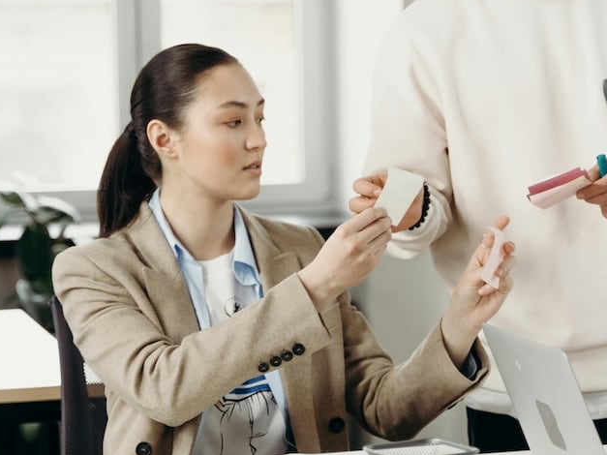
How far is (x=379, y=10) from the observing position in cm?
408

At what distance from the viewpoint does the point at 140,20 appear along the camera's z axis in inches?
175

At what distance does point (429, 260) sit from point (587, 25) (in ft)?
6.48

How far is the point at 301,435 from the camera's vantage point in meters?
2.04

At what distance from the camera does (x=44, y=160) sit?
4.43m

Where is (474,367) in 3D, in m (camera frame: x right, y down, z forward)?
(0.26, 0.21, 1.97)

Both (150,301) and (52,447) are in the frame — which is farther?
(52,447)

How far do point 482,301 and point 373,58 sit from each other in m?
2.34

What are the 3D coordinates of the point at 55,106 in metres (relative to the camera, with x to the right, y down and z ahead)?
(-0.85, -0.42, 4.42)

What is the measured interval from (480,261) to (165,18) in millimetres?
2765

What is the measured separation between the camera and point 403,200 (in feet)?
6.48

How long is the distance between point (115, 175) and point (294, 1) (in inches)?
97.0

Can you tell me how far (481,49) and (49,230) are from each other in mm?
2281

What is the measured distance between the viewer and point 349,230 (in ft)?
6.21

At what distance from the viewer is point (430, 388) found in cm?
197

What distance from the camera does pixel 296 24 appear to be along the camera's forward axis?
4.56m

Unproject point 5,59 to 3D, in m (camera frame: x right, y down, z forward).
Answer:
(-1.01, -0.57, 4.37)

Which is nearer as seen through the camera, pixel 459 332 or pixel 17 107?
pixel 459 332

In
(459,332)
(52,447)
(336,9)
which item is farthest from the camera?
(336,9)

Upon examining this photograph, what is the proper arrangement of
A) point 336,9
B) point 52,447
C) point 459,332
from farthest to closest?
point 336,9 → point 52,447 → point 459,332

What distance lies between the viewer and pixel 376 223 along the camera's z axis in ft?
6.32

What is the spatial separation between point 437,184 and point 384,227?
0.23 metres

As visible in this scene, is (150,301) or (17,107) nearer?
(150,301)
